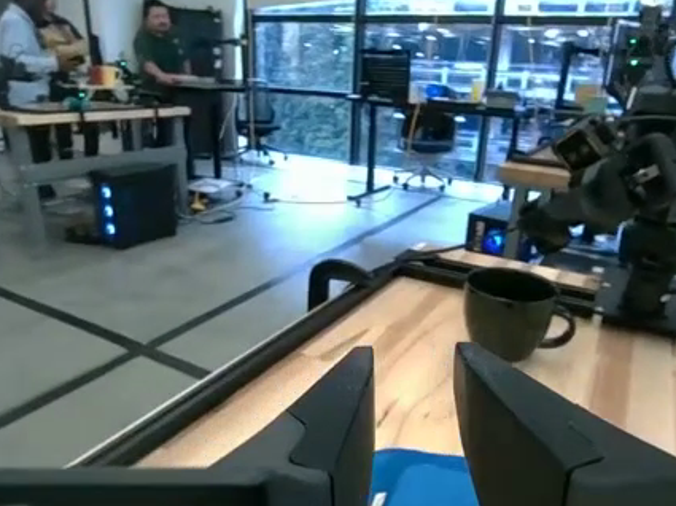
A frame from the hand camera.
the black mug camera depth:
583 mm.
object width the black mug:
123 mm.
